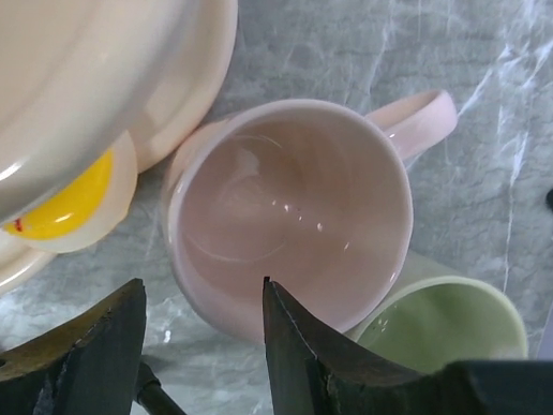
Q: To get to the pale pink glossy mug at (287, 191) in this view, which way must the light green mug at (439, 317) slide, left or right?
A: Left
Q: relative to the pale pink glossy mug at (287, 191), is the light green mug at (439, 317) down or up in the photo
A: Down
